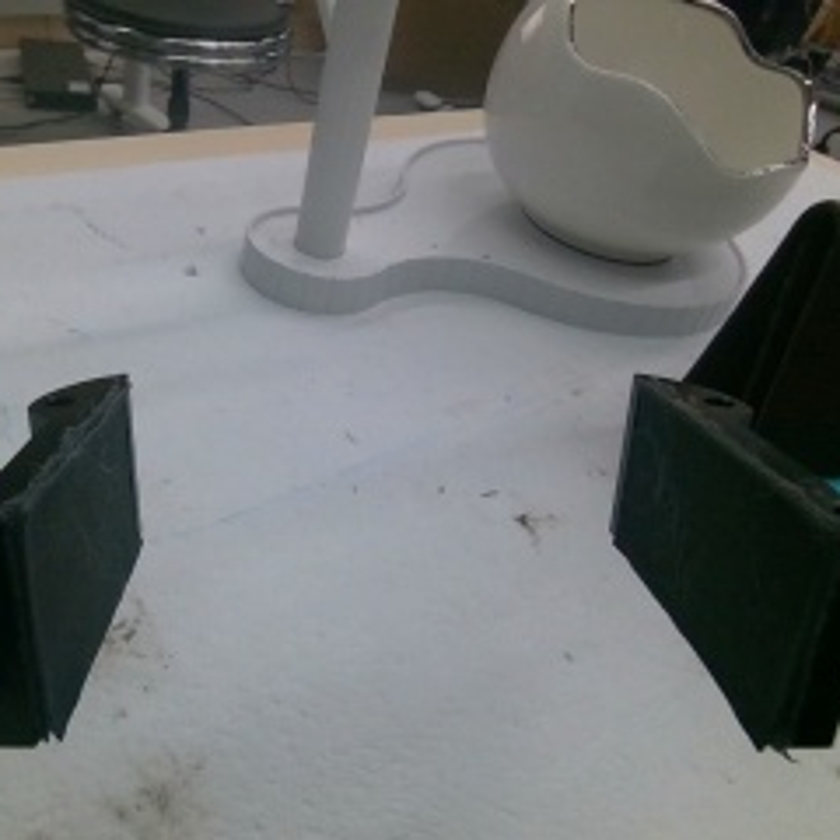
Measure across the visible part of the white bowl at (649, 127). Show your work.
True size ≈ 13.6 cm
Opposite edges: (488, 131), (810, 131)
Size in the image = 810 − 488 = 322 px
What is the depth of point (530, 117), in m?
0.297
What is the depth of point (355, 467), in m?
0.228
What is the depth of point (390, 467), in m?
0.231
